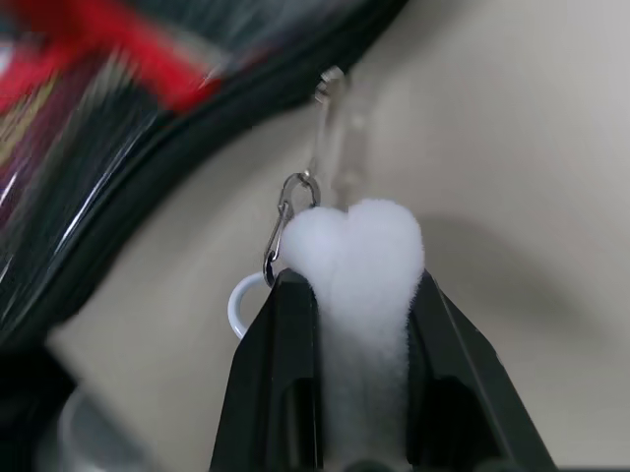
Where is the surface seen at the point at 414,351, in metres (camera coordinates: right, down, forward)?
(0.017, 0.019, 0.062)

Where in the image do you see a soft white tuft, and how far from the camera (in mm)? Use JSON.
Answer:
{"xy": [359, 260], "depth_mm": 71}

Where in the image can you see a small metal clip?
(286,221)

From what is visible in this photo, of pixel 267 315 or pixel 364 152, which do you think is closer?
pixel 267 315

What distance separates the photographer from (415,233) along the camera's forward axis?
0.252 feet

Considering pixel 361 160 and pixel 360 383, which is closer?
pixel 360 383

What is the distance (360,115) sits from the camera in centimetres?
12.1

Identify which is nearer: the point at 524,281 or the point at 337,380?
the point at 337,380

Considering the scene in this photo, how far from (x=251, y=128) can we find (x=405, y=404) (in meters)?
0.092

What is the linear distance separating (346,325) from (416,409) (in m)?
0.017

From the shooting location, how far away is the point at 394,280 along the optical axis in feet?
0.224

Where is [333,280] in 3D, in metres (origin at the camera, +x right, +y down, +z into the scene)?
(0.004, 0.008, 0.071)

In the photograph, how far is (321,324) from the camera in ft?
0.226

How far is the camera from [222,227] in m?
0.131

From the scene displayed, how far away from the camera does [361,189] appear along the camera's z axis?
0.121 metres

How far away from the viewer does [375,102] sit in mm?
121

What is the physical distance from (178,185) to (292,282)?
2.75 inches

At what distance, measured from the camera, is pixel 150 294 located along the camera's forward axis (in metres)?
0.138
